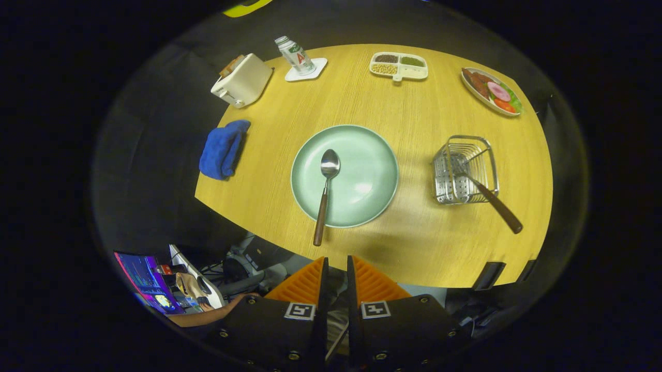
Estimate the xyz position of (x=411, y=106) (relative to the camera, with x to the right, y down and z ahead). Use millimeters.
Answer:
(166, -216, 299)

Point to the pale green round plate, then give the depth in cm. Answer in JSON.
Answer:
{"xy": [372, 171], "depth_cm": 30.5}

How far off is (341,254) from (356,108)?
36.4cm

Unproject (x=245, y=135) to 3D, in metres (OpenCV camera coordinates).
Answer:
(-0.278, -0.204, 0.444)

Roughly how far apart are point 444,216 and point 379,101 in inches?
12.32

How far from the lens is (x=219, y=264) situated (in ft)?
4.093

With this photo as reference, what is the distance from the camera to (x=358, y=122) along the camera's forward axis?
33.6cm

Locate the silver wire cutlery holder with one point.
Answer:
(465,169)

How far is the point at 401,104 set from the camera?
308mm

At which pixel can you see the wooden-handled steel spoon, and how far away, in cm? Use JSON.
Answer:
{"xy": [325, 191], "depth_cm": 31.1}

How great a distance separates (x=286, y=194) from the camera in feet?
1.206

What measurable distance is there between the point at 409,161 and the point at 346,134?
0.458 ft

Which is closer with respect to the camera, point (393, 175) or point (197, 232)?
point (393, 175)

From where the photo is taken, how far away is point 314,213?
317 millimetres

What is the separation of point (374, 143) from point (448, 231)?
235mm

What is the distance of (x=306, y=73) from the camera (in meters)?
0.399

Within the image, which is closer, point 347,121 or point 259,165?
point 347,121

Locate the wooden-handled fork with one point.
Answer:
(488, 194)

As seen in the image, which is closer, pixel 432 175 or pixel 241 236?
pixel 432 175

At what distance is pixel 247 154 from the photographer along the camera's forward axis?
430mm

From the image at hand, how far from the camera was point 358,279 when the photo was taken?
10.3cm
